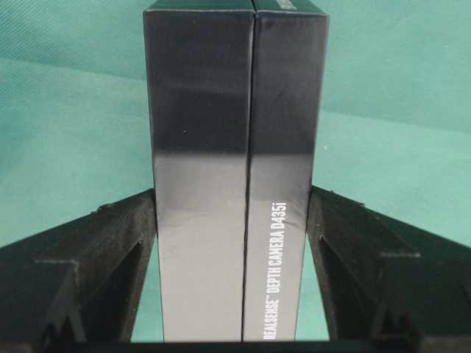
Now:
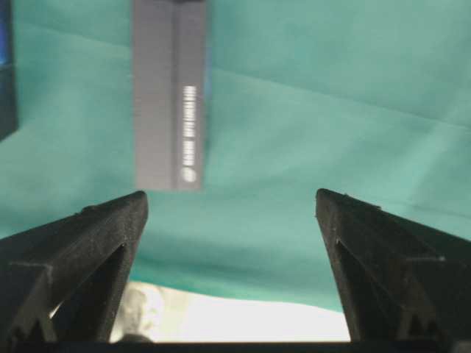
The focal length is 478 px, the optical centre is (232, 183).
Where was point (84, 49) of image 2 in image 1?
[85, 89]
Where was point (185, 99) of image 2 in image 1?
hidden
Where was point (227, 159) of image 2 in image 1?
hidden
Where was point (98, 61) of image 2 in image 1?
[108, 105]
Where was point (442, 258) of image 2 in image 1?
on the gripper
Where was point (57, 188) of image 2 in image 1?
hidden
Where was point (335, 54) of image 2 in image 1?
out of view
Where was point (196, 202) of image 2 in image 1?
hidden
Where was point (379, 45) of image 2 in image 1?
out of view
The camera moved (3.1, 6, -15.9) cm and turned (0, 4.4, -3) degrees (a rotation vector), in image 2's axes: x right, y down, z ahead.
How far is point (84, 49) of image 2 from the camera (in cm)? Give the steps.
In image 1: (85, 89)
Lens distortion: small
With the camera's turn undone = (85, 89) rotated by (0, -4.4, 3) degrees = (49, 78)
Disparity in x = 49 - 84 = -35 px
Pixels from centre = 49 - 232 = -183 px
Depth = (focal length × move right - pixels from centre × move ahead) / disparity = (478 × 3.1 - (-183) × (-15.9)) / (-35) = (1481.8 - 2909.7) / (-35) = -1427.9 / (-35) = 40.8 cm
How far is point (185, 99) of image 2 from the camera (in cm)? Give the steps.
In image 1: hidden, so can't triangulate
Depth by eye ≈ 34.3 cm
